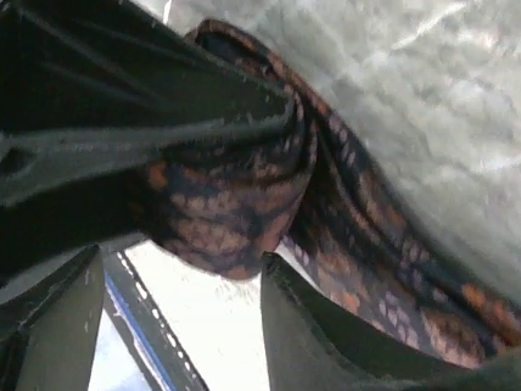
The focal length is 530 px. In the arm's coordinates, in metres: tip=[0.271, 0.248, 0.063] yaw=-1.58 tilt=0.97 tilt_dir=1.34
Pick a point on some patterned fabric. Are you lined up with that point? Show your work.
Patterned fabric: at (231, 200)
Going straight down, the gripper lands at: (299, 202)
Error right in the image ≈ 0.003 m
Error up in the image ≈ 0.017 m
Image right, in the arm's axes = (cos(yaw), sin(yaw)) = (cos(-1.58), sin(-1.58)) = (-0.009, -1.000)
Image up, in the arm's axes = (-sin(yaw), cos(yaw)) = (1.000, -0.009)
Move = error right × image right + error up × image up = 0.003 × (-0.009, -1.000) + 0.017 × (1.000, -0.009) = (0.017, -0.003) m
Target = tip + move = (0.271, 0.248) + (0.017, -0.003) = (0.288, 0.245) m
Distance to move = √(0.017² + (-0.003)²) = 0.017 m
Lined up (within 0.02 m)? 0.017 < 0.02, so yes
